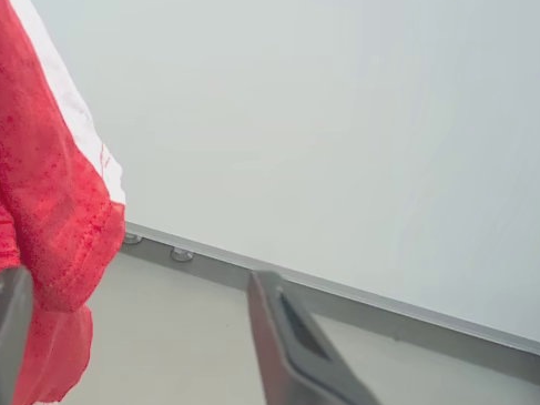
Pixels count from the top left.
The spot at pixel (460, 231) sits 0.720 m from the camera.
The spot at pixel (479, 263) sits 0.733 m from the camera.
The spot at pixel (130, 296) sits 0.800 m from the camera.
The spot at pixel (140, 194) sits 0.795 m from the camera.
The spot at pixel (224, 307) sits 0.820 m from the camera.
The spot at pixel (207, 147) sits 0.739 m from the camera.
